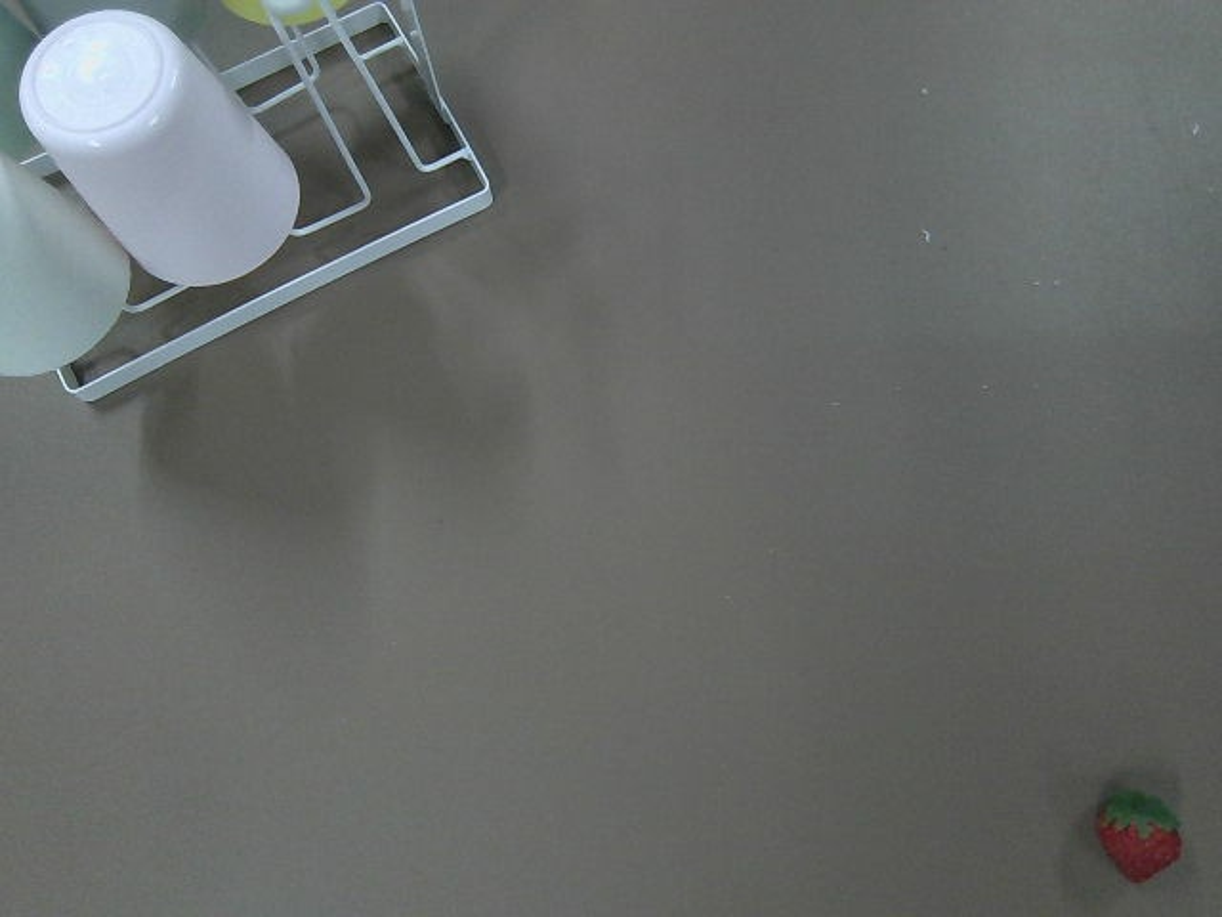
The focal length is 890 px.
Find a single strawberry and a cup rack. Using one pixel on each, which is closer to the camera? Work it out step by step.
Single strawberry: at (1140, 835), depth ≈ 36.6 cm
Cup rack: at (291, 289), depth ≈ 43.7 cm
Compare the depths: 36.6 < 43.7
Closer: single strawberry
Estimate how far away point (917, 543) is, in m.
0.417
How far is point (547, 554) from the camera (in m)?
0.414
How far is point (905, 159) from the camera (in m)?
0.468
